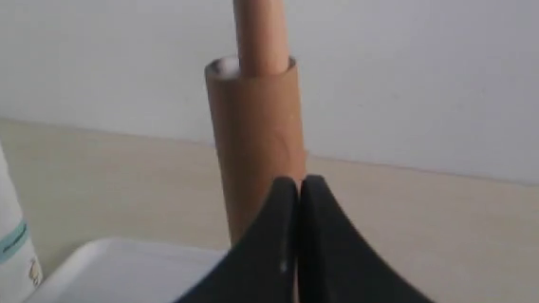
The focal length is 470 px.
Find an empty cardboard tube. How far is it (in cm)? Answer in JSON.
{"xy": [257, 152], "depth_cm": 23.5}
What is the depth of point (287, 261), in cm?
7.9
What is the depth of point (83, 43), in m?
0.75
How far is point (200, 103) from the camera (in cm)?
71.9
